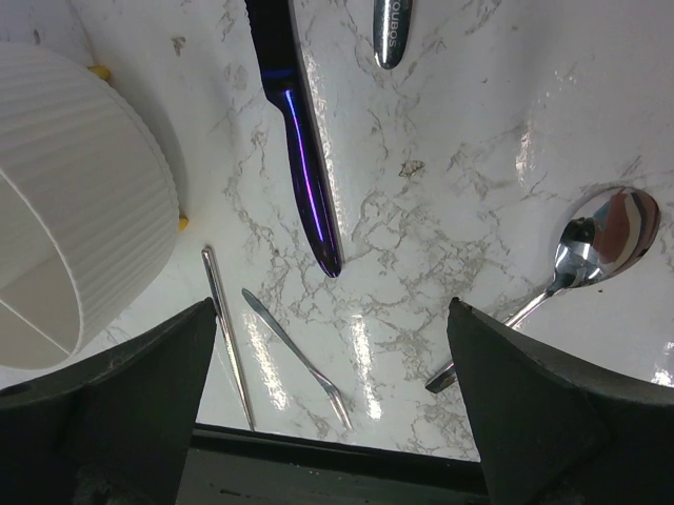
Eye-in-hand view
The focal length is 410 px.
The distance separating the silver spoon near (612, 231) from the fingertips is 137 millimetres.
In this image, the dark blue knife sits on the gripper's left.
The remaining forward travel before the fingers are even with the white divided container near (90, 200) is 44 millimetres.
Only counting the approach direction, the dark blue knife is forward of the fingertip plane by 112 millimetres.
